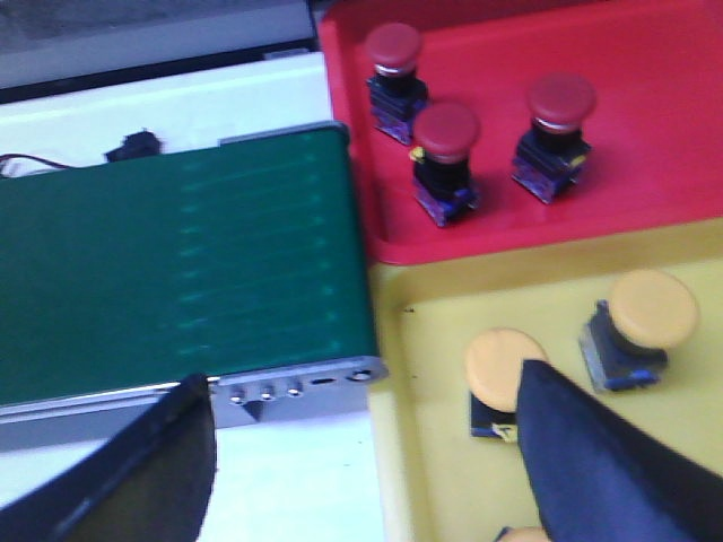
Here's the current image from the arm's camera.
What's the approach distance from the fingertips to the red button @ (392, 44)? No need to be exact. Spell it out.

Two hundred eighty-five millimetres.

How far in front of the end effector tip, along its axis, is the yellow tray @ (455, 486)? No need to be exact. Spell it out.

One hundred thirty-seven millimetres.

Required end-effector translation to the red tray @ (649, 53)? No need to be exact. Spell it out.

Right by two hundred eighteen millimetres, up by sixty-seven millimetres and forward by three hundred sixty-three millimetres.

In the wrist-mounted camera's frame, is an up or a down shift needed to point at the yellow tray @ (455, 486)?

Down.

Give the two-axis move, ignoring depth, that centers the gripper on the red button @ (392, 44). No need to be exact. Spell it out.

Right by seventeen millimetres and up by seventy-three millimetres.

Report fingertip-to-yellow button @ (653, 307) range. No need to be exact. Spell it out.

One hundred eighty-nine millimetres.

Which way is the yellow tray @ (455, 486) from the fingertips, left or right, and how far? No need to be exact. Spell it out.

Right by forty-eight millimetres.

